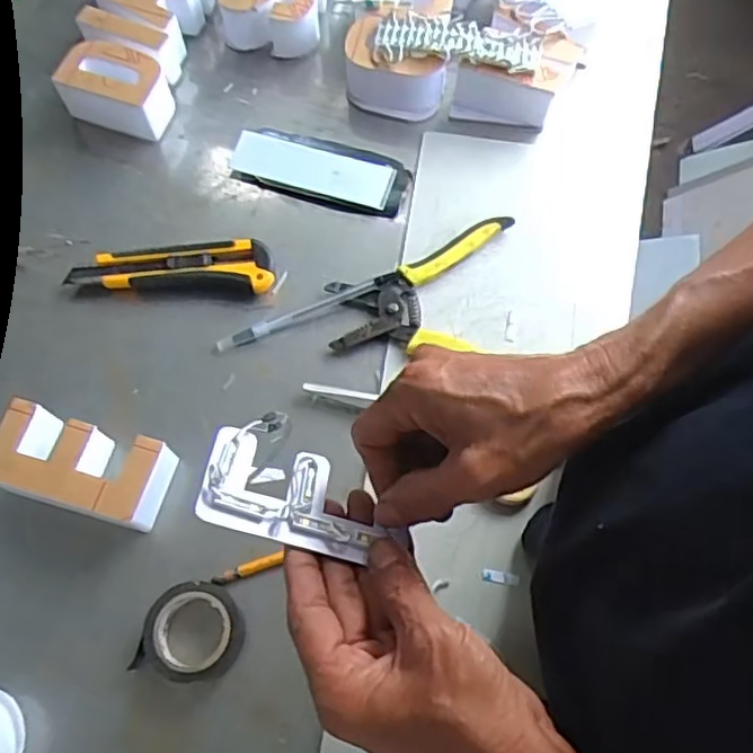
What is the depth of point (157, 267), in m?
0.546
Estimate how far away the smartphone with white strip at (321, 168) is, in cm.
59.4
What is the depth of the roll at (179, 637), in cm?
45.5
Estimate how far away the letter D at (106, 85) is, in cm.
60.2
